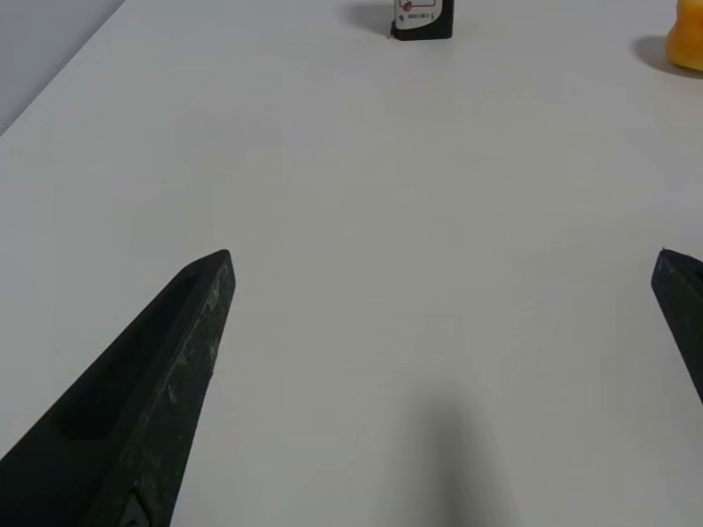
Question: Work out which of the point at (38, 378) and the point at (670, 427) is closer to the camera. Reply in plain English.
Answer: Of the point at (38, 378) and the point at (670, 427), the shallower in depth is the point at (670, 427).

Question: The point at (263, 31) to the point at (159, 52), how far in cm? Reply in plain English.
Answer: Straight-line distance, the point at (263, 31) to the point at (159, 52): 7.8 cm.

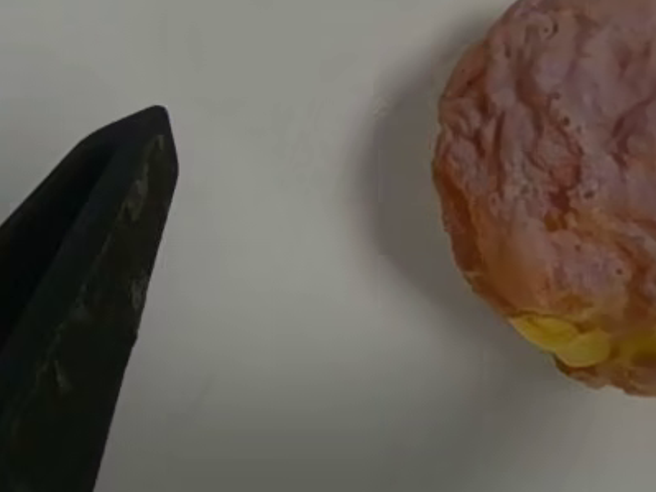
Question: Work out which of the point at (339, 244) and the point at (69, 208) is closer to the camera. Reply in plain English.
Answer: Of the point at (339, 244) and the point at (69, 208), the shallower in depth is the point at (69, 208).

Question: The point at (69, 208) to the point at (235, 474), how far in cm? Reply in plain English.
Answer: Straight-line distance, the point at (69, 208) to the point at (235, 474): 12.7 cm.

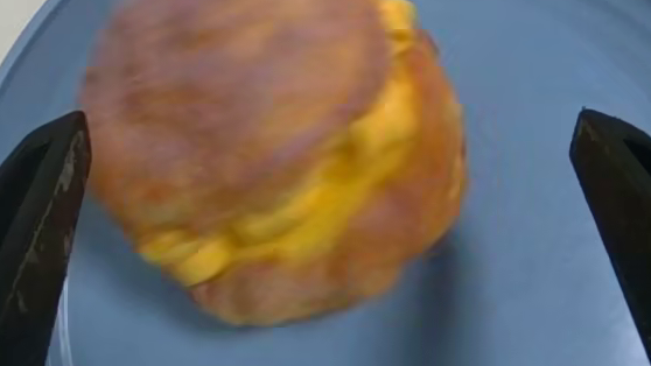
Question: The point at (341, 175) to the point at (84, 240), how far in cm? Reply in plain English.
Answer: Straight-line distance, the point at (341, 175) to the point at (84, 240): 7.6 cm.

